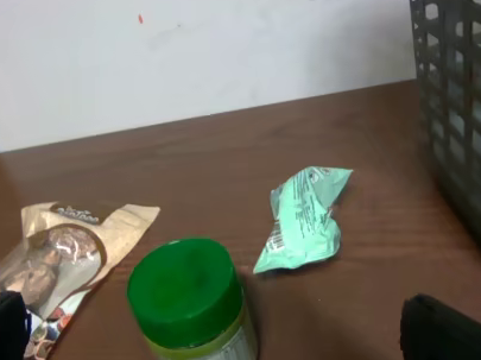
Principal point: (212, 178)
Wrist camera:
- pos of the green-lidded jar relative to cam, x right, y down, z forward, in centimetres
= (-1.4, 7.1, 20.9)
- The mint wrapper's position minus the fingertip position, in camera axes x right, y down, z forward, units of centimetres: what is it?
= (7.3, -0.2, 20.3)
